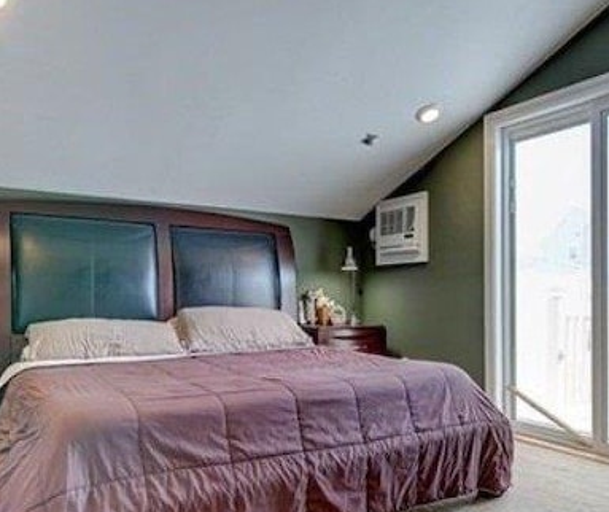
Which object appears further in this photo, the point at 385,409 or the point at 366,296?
the point at 366,296

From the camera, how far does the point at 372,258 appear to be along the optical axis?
529 centimetres

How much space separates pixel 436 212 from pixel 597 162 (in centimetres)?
132

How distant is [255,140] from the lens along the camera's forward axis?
4.00m

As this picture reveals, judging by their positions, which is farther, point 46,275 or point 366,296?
point 366,296

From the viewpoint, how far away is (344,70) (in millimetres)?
3560

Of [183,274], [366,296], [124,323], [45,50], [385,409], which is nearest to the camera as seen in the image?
[385,409]

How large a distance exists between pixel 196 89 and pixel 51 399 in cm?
208

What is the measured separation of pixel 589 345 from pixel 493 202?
3.99ft

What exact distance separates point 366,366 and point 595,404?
5.97 feet

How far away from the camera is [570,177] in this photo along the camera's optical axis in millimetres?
3908

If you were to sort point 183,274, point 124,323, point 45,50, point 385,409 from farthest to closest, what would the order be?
1. point 183,274
2. point 124,323
3. point 45,50
4. point 385,409

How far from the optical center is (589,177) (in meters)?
3.76

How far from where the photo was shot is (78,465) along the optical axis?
1.73 metres

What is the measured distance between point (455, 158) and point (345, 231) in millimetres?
1238

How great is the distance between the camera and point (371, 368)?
9.06 ft

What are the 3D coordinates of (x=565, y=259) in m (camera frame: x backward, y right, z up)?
(-3.91, 1.79, -0.03)

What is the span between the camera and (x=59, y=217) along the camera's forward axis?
3876mm

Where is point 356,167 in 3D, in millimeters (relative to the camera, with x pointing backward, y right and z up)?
(-4622, 423, 704)

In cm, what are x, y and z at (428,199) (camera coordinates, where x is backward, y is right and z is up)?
(-478, 104, 47)

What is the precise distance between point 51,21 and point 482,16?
2.37 m

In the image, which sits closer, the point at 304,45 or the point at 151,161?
the point at 304,45

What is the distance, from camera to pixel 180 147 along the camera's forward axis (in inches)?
153
